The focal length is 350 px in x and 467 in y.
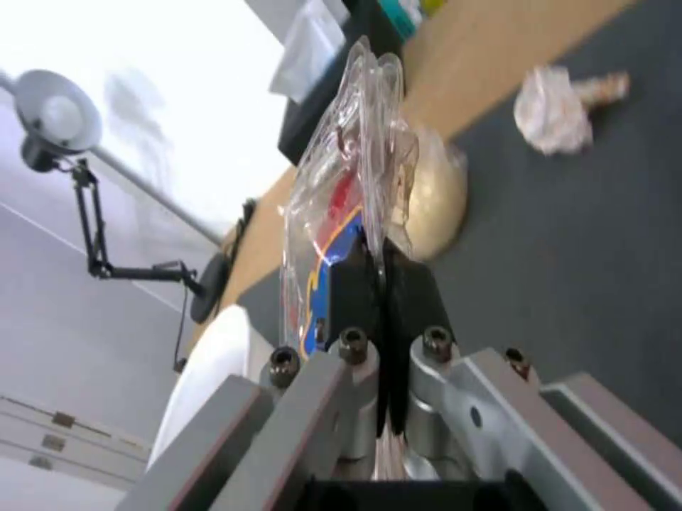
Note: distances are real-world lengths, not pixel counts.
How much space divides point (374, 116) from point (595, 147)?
210 millimetres

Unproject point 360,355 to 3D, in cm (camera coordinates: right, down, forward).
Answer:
(0.5, 2.0, 9.0)

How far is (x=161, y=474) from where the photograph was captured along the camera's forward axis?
6.1cm

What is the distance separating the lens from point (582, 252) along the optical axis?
0.23 meters

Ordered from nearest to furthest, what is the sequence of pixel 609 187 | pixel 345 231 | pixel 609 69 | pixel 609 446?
pixel 609 446
pixel 345 231
pixel 609 187
pixel 609 69

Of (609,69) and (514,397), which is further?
(609,69)

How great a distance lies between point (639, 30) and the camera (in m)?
0.27

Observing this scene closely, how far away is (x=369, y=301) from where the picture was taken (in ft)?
0.35

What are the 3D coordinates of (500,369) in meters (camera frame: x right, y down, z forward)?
(0.036, 0.019, 0.077)

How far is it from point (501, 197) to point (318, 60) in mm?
382

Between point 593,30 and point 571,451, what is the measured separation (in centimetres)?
34.7

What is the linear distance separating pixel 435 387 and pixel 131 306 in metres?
1.27

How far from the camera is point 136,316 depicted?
1.13 metres

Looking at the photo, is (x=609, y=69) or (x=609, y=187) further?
(x=609, y=69)

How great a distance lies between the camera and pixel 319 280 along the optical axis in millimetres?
147

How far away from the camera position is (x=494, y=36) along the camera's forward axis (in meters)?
0.40

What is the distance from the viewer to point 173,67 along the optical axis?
0.70 meters

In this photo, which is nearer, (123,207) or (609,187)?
(609,187)

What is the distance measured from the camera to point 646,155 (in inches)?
9.00

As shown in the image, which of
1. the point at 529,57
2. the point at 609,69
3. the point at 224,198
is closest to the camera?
the point at 609,69

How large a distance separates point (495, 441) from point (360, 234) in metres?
0.08

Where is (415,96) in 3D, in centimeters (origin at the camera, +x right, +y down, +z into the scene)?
(10.5, -16.7, 48.5)

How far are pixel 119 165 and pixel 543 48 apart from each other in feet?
3.10
